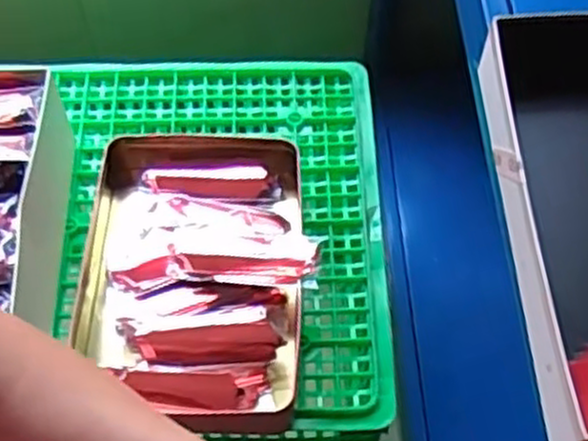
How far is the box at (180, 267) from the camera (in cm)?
74.7
